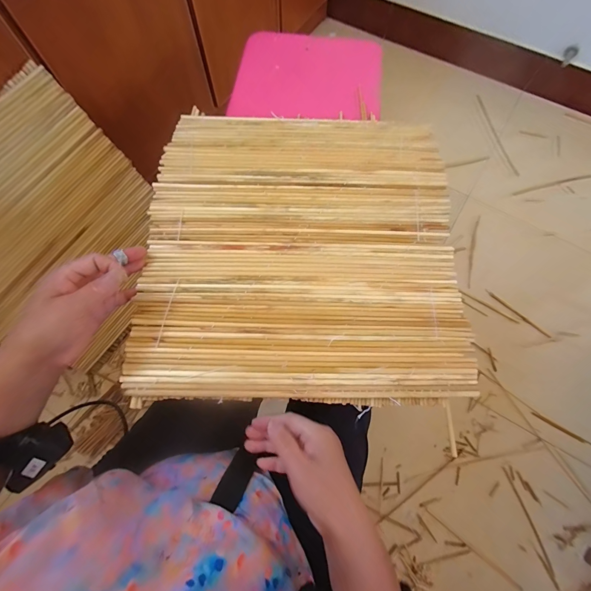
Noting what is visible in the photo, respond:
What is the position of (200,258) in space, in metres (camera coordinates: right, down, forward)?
(-0.120, -0.047, 0.392)

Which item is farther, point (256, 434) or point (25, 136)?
point (25, 136)

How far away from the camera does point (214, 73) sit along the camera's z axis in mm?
873

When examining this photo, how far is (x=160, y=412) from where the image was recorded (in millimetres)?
453

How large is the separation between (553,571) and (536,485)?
161mm

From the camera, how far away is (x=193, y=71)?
821 millimetres

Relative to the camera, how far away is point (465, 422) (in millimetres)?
757

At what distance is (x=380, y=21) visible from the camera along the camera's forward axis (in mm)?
1180

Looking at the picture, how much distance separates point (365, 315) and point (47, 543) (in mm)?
339

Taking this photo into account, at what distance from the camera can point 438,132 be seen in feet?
3.423

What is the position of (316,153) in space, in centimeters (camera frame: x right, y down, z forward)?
(3.2, -21.5, 46.5)

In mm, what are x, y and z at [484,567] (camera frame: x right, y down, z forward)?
(401, 578, 654)

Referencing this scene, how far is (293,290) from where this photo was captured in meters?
0.379

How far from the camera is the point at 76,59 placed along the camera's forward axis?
23.85 inches

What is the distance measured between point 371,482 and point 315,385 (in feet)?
1.743

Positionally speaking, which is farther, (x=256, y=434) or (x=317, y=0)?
(x=317, y=0)

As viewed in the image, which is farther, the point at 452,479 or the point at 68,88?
the point at 452,479

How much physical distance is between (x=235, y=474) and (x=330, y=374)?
0.169m

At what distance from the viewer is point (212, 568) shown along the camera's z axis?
25.0 cm

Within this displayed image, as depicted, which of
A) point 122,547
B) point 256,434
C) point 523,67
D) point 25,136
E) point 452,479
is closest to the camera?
point 122,547

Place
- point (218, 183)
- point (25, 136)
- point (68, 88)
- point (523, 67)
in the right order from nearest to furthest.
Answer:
point (218, 183), point (25, 136), point (68, 88), point (523, 67)

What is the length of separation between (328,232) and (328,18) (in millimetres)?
1297

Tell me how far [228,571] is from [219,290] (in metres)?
0.268
